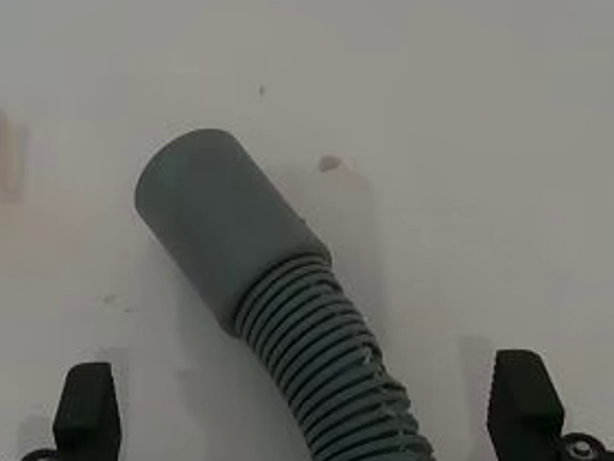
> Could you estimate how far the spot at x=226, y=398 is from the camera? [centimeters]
It's roughly 16.2cm from the lens.
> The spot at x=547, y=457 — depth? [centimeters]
15.2cm from the camera.
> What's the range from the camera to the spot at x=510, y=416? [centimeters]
Somewhere near 16.0cm.
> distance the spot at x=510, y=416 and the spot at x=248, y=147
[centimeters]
They're about 8.0cm apart.
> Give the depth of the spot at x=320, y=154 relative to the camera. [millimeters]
I'd say 191mm.
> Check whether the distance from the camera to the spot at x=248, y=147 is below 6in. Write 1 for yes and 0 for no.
0
